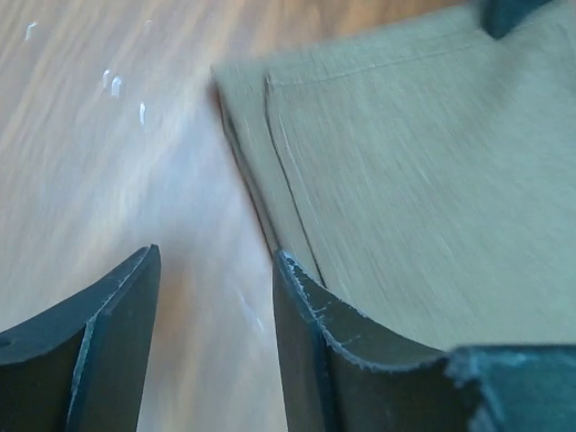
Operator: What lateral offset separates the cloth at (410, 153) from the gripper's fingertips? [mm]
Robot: 111 mm right
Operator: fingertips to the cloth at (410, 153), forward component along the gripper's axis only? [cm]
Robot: Around 10.5 cm
